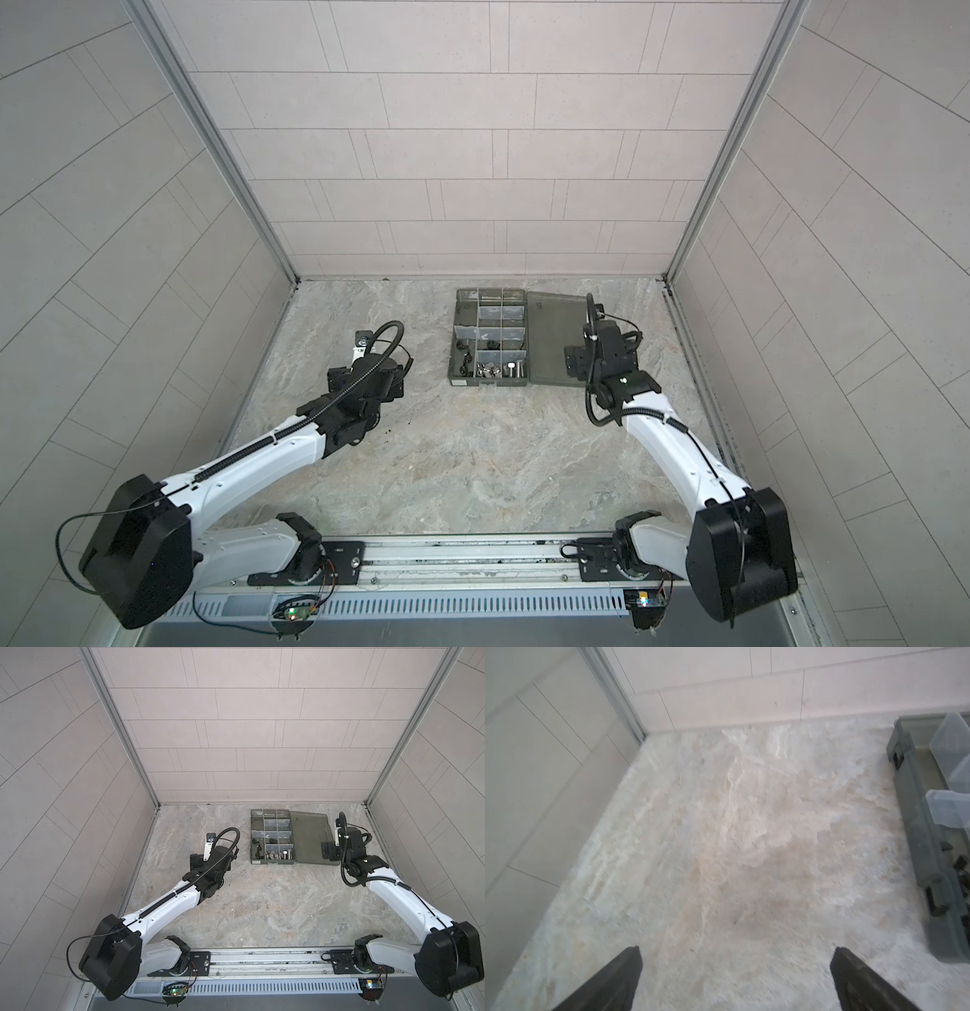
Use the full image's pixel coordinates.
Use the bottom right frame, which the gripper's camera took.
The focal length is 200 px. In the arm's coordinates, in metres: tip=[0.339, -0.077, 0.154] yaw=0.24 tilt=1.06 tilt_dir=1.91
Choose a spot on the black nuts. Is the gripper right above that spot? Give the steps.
Black nuts: at (962, 867)
Going straight down, the gripper lands at: (759, 972)
Offset right in the picture ≈ 0.227 m
Offset up in the picture ≈ 0.087 m
Picture right, in the arm's axes = (cos(yaw), sin(yaw)) = (cos(0.24), sin(0.24)) = (0.971, 0.238)
Picture up, in the arm's axes = (-sin(yaw), cos(yaw)) = (-0.238, 0.971)
Move = offset right × picture right + offset up × picture up = 0.227 × (0.971, 0.238) + 0.087 × (-0.238, 0.971) = (0.200, 0.139) m
New position = tip + move = (0.339, -0.077) + (0.200, 0.139) = (0.539, 0.062) m
Distance to move = √(0.200² + 0.139²) = 0.244 m
Lined up (within 0.02 m)? 0.244 ≥ 0.02, so no
